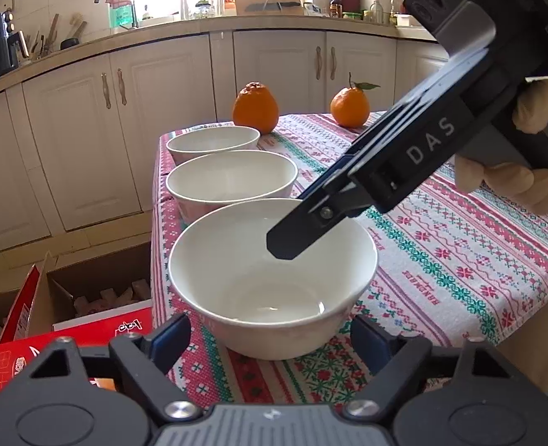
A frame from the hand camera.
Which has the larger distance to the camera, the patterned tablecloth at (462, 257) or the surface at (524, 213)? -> Comparing the patterned tablecloth at (462, 257) with the surface at (524, 213), the object at greater depth is the surface at (524, 213).
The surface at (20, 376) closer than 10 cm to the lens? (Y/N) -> Y
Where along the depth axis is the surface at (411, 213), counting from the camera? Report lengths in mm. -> The surface at (411, 213) has a depth from the camera of 301 mm.
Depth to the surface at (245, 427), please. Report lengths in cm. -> Looking through the camera, the surface at (245, 427) is about 5.0 cm away.
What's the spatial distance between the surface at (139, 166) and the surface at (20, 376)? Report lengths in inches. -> The Euclidean distance from the surface at (139, 166) to the surface at (20, 376) measures 48.0 in.
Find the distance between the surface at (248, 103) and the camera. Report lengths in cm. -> Along the camera's viewing axis, the surface at (248, 103) is 49.4 cm out.
